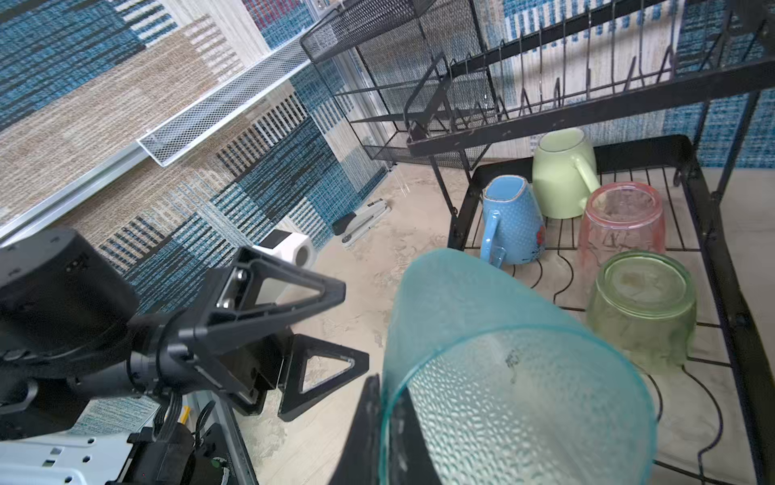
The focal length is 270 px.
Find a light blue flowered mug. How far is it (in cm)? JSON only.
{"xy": [515, 231], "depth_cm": 36.8}
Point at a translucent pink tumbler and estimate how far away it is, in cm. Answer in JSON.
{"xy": [623, 223], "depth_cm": 28.2}
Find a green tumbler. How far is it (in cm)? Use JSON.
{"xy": [641, 308], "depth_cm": 22.9}
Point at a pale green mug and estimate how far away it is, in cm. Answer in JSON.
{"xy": [566, 182], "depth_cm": 37.6}
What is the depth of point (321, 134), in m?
0.76
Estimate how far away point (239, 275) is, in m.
0.17
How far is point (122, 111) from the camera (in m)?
0.50
